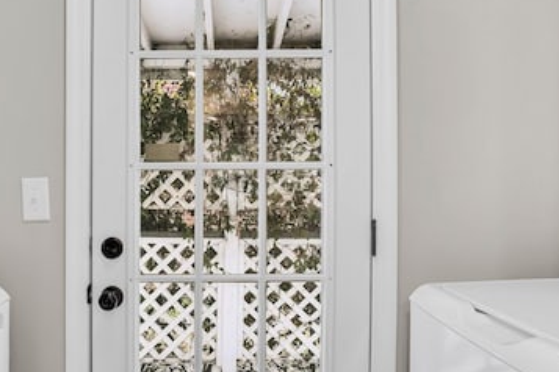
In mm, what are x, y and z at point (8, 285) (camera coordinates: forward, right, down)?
(1475, -782, 287)

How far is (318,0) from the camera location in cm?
157

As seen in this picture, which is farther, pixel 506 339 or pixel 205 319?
pixel 205 319

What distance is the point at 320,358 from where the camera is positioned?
1561 mm

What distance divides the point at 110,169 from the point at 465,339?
101 cm

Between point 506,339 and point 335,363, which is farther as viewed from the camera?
point 335,363

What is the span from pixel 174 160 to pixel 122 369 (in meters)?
0.62

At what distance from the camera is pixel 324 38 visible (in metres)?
1.55

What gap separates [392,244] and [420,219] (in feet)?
0.37

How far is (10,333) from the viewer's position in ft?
4.85

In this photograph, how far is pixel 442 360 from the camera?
47.4 inches

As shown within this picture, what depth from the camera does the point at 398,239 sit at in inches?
61.8

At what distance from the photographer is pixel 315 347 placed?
1.56 meters

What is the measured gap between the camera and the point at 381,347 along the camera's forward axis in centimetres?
155

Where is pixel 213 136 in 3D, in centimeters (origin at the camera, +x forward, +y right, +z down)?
(155, -19, -14)

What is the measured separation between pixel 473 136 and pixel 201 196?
31.7 inches

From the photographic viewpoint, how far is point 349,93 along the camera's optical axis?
5.13ft

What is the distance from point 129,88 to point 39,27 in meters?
0.31

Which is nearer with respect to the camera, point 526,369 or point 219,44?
point 526,369

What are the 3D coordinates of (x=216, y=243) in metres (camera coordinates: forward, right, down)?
(1.55, -0.19, 0.17)

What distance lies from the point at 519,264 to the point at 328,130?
67cm
